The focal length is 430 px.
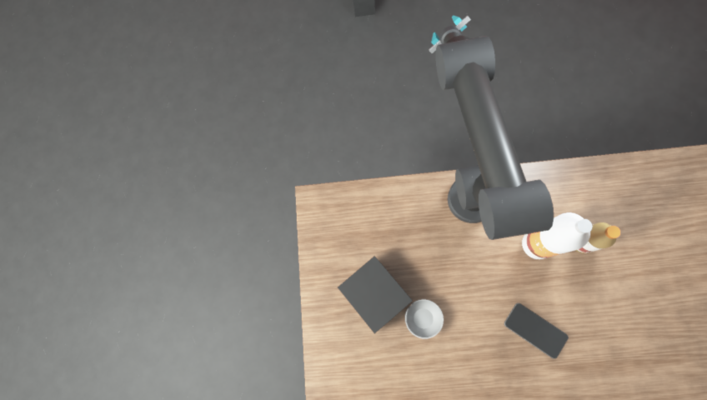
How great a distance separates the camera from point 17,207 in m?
2.108

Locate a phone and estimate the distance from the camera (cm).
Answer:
(536,330), 118.1 cm

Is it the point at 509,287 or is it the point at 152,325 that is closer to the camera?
the point at 509,287

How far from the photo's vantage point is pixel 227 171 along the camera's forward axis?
2.054m

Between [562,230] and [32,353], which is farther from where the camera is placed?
[32,353]

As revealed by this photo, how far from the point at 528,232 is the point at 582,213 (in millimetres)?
475

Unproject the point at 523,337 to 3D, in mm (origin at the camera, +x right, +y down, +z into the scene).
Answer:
(461, 373, 1180)

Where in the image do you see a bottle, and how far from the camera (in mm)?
[600,237], 1085 mm

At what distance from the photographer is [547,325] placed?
1182 mm

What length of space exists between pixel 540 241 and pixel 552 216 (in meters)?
0.267

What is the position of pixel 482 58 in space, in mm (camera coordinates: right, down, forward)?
(299, -329, 1009)

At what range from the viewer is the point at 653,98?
1.953 meters

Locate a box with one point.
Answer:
(374,294)

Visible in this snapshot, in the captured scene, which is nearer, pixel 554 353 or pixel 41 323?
pixel 554 353

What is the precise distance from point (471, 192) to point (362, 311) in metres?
0.429

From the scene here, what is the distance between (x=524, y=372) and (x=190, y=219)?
1.530 meters

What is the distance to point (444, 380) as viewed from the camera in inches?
46.48

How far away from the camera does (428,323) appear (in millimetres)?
1214

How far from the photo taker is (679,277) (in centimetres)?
118.7

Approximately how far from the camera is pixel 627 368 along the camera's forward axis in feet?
3.767
